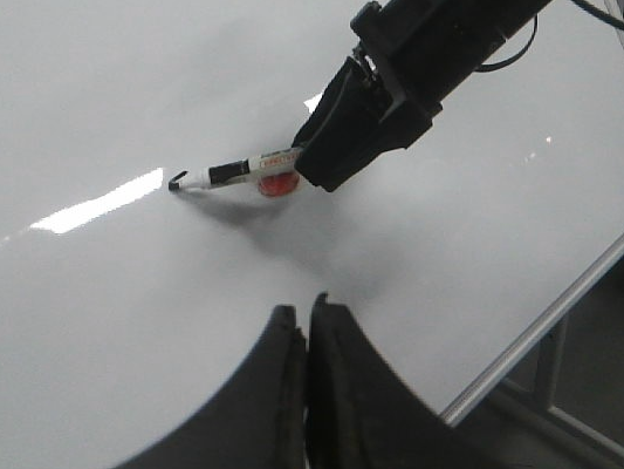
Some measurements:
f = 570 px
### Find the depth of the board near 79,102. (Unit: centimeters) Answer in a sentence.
Relative to the camera, the board near 79,102 sits at a depth of 36.6 centimeters.

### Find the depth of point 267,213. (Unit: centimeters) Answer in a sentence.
Relative to the camera, point 267,213 sits at a depth of 42.8 centimeters.

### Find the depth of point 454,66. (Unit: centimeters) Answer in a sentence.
Relative to the camera, point 454,66 sits at a depth of 31.2 centimeters.

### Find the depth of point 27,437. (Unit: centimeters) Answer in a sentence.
Relative to the camera, point 27,437 sits at a depth of 33.3 centimeters.

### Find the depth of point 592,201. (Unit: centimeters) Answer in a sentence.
Relative to the camera, point 592,201 sits at a depth of 62.6 centimeters.

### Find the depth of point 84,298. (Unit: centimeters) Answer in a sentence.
Relative to the camera, point 84,298 sits at a depth of 35.7 centimeters.

